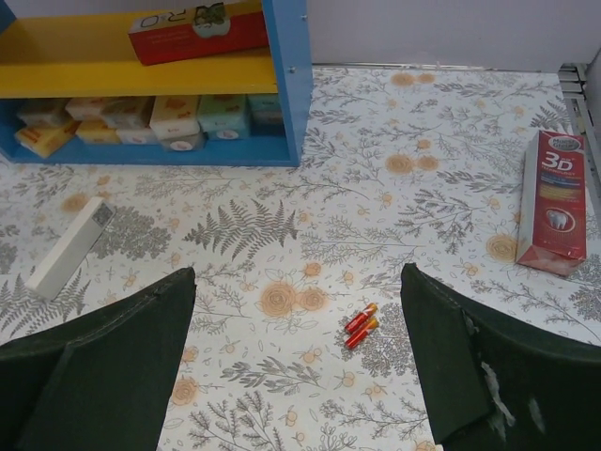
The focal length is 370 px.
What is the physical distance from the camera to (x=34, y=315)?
461 millimetres

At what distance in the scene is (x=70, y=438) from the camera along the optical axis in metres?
0.072

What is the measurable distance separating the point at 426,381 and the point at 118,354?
0.093 meters

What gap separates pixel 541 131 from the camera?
0.489 metres

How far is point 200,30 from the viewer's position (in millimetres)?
463

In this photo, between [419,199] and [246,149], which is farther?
[246,149]

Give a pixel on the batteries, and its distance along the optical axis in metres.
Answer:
(357, 335), 0.396 metres

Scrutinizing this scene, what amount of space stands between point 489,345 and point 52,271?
521mm

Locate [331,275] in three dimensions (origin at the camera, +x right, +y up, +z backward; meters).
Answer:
(0.037, -0.056, -0.449)

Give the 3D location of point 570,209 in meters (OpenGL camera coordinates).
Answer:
(0.307, 0.022, -0.415)

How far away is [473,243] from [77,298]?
504mm

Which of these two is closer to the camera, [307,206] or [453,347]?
[453,347]

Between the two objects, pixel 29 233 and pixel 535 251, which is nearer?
pixel 535 251

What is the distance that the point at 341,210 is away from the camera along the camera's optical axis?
50.1 centimetres

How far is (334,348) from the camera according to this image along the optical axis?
40.0 cm

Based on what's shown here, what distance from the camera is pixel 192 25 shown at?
458 millimetres

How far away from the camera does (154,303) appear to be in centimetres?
10.9

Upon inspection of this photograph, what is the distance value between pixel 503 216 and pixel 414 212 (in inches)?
4.37
